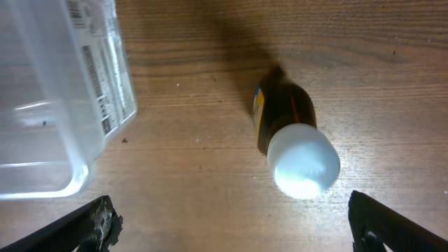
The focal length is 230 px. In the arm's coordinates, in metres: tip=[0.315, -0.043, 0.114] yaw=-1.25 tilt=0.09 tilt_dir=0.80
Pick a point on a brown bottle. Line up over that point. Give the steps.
Brown bottle: at (287, 122)
Going straight down, the gripper lands at: (228, 117)
Gap right in the image ≈ 0.033 m
Gap up in the image ≈ 0.026 m (measured in the arm's xy plane; from this camera angle, the point appears below the landing spot)
Image right, in the arm's axes = (cos(yaw), sin(yaw)) = (cos(-1.25), sin(-1.25)) = (0.315, -0.949)
Image up, in the arm's axes = (-sin(yaw), cos(yaw)) = (0.949, 0.315)
Move = gap right × image right + gap up × image up = 0.033 × (0.315, -0.949) + 0.026 × (0.949, 0.315) = (0.035, -0.023) m
Goal = tip + move = (0.315, -0.043) + (0.035, -0.023) = (0.350, -0.066) m
Distance to move = √(0.035² + (-0.023)²) = 0.042 m
Lined up before moving (within 0.02 m)? 0.042 ≥ 0.02, so no
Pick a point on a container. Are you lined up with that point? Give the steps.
Container: at (70, 91)
Going straight down, the gripper lands at: (228, 117)
Gap right in the image ≈ -0.081 m
Gap up in the image ≈ 0.041 m
Image right, in the arm's axes = (cos(yaw), sin(yaw)) = (cos(-1.25), sin(-1.25)) = (0.315, -0.949)
Image up, in the arm's axes = (-sin(yaw), cos(yaw)) = (0.949, 0.315)
Move = gap right × image right + gap up × image up = -0.081 × (0.315, -0.949) + 0.041 × (0.949, 0.315) = (0.013, 0.090) m
Goal = tip + move = (0.315, -0.043) + (0.013, 0.090) = (0.328, 0.047) m
Distance to move = √(0.013² + 0.090²) = 0.091 m
Lined up (within 0.02 m)? 0.091 ≥ 0.02, so no
